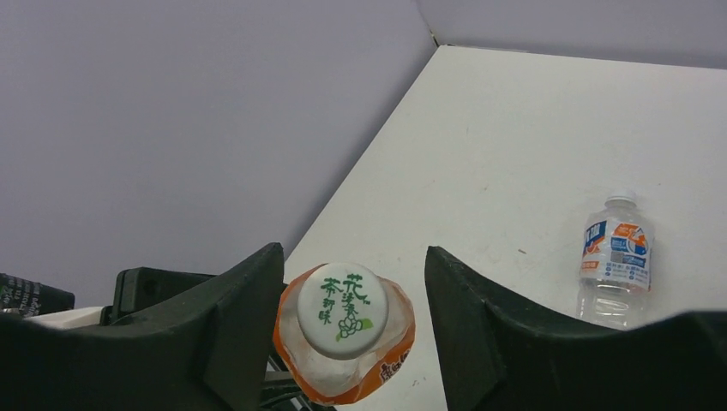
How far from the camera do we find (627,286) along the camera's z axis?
1.270ft

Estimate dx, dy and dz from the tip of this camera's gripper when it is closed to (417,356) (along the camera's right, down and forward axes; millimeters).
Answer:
(85, 198, 380)

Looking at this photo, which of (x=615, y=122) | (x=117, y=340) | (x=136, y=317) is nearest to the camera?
(x=117, y=340)

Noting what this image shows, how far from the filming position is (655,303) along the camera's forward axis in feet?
1.371

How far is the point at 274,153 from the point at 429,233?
0.306 metres

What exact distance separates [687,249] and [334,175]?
56.9 cm

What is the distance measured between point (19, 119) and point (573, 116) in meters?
0.751

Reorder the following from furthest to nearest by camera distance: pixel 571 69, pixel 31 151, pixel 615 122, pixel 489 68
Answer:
pixel 489 68 > pixel 571 69 > pixel 615 122 > pixel 31 151

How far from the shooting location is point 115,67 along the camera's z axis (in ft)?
1.543

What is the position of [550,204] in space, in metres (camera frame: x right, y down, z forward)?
(0.275, -0.001, 0.535)

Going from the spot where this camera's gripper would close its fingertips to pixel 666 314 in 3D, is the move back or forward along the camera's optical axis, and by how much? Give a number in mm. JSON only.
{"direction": "forward", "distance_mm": 259}

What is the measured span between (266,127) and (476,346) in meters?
0.606

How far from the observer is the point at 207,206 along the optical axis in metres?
0.620

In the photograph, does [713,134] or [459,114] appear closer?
[713,134]

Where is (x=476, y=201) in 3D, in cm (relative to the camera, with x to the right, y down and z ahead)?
(18.6, -0.6, 60.0)

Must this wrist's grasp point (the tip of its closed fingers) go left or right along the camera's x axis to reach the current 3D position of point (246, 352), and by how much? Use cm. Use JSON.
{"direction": "left", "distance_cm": 2.9}

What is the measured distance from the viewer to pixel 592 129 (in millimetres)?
554

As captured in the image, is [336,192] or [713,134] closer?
[713,134]

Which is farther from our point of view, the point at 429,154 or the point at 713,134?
the point at 429,154

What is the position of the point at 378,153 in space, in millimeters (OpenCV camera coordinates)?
(37, -106, 767)

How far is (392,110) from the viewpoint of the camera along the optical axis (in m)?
0.813

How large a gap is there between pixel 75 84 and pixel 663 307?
0.739 m

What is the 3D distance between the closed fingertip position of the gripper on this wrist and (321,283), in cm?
3.0

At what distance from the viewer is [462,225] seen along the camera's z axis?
1.947 ft

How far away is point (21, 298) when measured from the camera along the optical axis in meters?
0.211

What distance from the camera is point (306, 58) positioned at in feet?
2.103

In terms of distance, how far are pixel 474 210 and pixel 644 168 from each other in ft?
0.754
